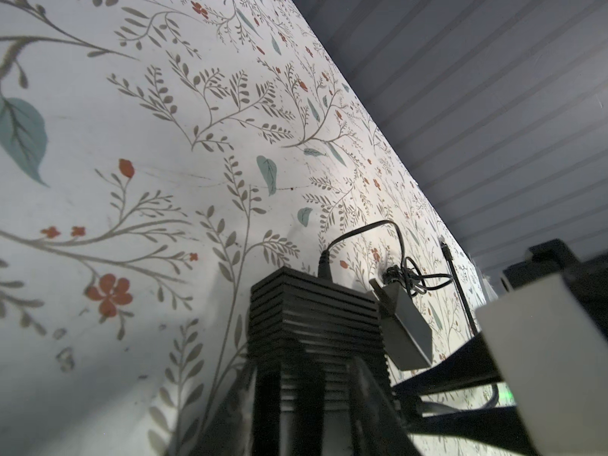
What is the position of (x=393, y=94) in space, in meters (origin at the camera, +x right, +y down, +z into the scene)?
(0.178, -0.247, 0.507)

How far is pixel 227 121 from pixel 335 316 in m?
0.135

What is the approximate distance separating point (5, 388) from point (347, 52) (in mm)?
577

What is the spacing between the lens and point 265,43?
10.89 inches

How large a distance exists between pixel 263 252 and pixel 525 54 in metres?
0.557

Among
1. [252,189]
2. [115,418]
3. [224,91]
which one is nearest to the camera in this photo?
[115,418]

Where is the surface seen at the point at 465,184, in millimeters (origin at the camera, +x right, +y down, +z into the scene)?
(353, -89, 560)

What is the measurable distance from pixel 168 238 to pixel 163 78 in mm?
95

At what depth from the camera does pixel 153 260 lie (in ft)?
0.331

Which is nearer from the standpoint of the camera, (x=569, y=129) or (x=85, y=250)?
(x=85, y=250)

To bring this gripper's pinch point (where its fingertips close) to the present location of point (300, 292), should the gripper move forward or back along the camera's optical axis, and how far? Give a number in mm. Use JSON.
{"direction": "forward", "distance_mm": 17}

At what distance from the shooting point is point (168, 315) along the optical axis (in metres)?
0.097

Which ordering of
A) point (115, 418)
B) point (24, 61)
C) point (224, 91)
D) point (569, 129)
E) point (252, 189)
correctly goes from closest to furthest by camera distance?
point (115, 418), point (24, 61), point (252, 189), point (224, 91), point (569, 129)

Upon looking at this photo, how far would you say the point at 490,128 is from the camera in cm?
49.3

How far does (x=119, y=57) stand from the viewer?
0.129 meters

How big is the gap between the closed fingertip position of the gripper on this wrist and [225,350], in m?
0.034

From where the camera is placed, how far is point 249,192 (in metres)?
0.158

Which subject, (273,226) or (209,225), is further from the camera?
(273,226)

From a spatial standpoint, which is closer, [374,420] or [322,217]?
[374,420]

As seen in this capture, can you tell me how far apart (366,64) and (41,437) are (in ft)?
1.905

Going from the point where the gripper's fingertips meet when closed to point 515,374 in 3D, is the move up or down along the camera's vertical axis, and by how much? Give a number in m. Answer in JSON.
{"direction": "up", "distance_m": 0.021}

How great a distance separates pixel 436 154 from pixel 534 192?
0.211 metres

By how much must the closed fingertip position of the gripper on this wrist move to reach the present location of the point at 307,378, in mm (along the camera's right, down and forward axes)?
(2, 3, 4)

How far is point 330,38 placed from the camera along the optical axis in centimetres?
48.8

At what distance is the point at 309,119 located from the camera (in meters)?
0.274

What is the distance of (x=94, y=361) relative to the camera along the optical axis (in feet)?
0.251

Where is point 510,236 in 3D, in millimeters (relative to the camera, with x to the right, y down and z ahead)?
(480, 18, 596)
